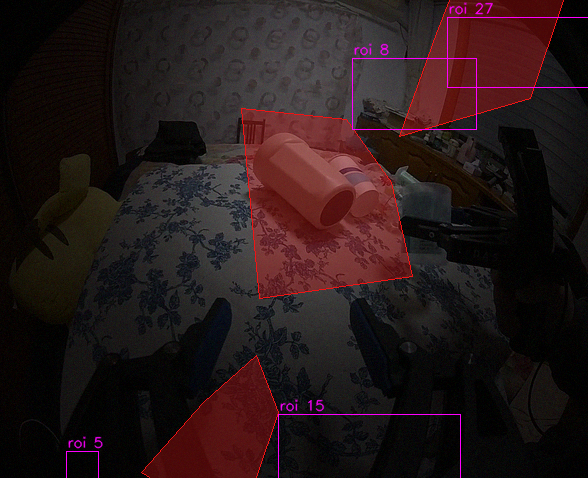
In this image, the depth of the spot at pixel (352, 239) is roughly 281 mm.
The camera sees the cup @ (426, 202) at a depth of 178 mm.
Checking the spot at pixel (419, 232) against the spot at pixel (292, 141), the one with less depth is the spot at pixel (419, 232).
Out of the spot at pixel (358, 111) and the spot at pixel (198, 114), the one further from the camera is the spot at pixel (358, 111).
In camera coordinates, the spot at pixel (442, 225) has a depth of 156 mm.
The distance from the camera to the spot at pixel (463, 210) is 198 mm.
